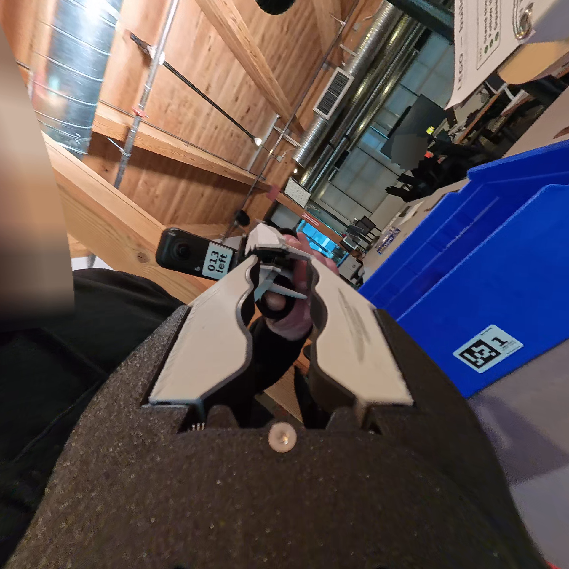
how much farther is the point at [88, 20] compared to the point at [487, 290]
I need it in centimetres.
87.5
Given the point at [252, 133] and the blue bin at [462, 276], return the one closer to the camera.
blue bin at [462, 276]
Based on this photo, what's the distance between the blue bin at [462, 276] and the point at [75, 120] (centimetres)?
183.3
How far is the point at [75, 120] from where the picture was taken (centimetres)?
124.7
